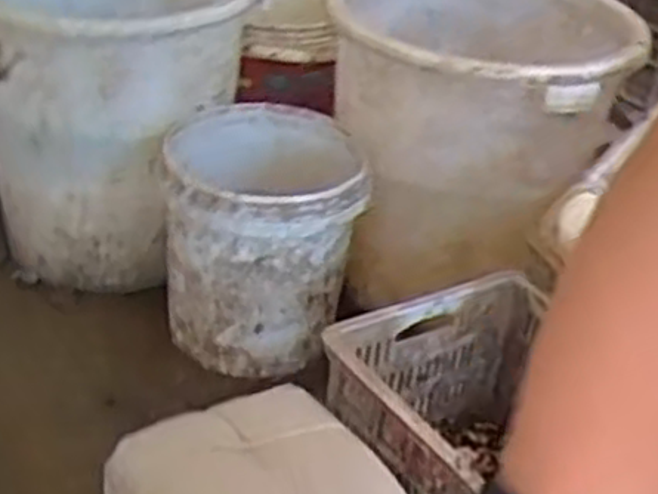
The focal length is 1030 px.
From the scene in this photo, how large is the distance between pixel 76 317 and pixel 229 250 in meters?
0.396

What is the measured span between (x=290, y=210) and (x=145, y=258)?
0.383 meters

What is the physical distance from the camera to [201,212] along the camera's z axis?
4.757 feet

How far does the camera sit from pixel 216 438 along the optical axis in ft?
3.551

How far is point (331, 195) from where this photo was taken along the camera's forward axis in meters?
1.457

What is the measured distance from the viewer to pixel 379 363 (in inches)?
53.01

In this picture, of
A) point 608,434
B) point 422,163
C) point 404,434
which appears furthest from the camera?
point 422,163

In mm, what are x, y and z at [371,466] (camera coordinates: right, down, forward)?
(45, 230, 1093)

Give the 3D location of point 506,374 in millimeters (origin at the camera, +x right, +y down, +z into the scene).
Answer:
(241, 175, 1435)

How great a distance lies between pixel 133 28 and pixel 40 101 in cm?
18.6

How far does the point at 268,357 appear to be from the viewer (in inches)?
62.94

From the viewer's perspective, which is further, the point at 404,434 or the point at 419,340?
the point at 419,340

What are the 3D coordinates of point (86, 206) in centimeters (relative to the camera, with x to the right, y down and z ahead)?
(-40.0, -6.7, 168.4)

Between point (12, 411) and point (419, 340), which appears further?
point (12, 411)

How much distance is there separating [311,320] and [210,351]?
0.544 ft

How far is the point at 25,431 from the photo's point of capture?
1.548 m

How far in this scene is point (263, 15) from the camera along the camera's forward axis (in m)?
1.888

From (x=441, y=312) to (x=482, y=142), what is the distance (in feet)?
0.881

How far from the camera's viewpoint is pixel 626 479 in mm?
334

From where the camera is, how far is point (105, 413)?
156.1 cm

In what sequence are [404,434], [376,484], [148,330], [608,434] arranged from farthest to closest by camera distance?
1. [148,330]
2. [404,434]
3. [376,484]
4. [608,434]

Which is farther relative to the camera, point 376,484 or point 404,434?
point 404,434

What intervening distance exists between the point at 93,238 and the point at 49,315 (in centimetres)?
15.1
